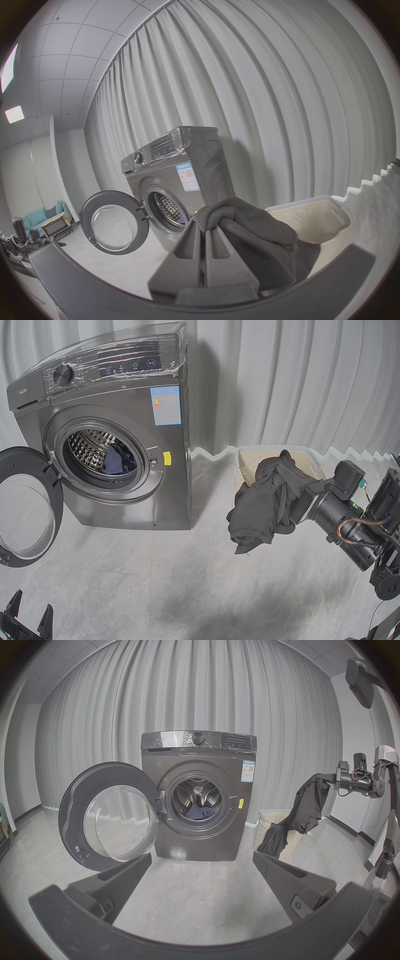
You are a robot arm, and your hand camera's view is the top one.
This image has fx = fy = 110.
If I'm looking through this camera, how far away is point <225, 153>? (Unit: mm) Looks like 846 mm.
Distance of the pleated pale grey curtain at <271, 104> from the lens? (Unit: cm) Somewhere near 61.3 cm.
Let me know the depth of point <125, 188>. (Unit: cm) That's 175.6 cm.
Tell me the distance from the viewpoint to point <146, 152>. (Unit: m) It's about 0.479 m away.
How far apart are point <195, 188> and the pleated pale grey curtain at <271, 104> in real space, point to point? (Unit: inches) About 29.0 in apart.
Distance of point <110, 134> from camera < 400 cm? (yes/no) yes
